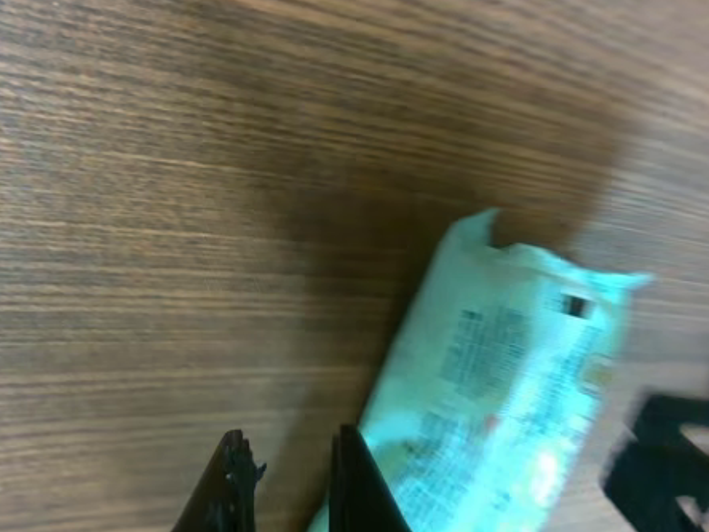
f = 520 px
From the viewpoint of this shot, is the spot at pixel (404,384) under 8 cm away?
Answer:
no
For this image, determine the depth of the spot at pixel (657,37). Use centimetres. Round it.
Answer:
Around 15 cm.
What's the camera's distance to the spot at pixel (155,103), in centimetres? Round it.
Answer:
It's roughly 10 cm from the lens.
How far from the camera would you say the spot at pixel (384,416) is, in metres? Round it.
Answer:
Looks like 0.14 m.
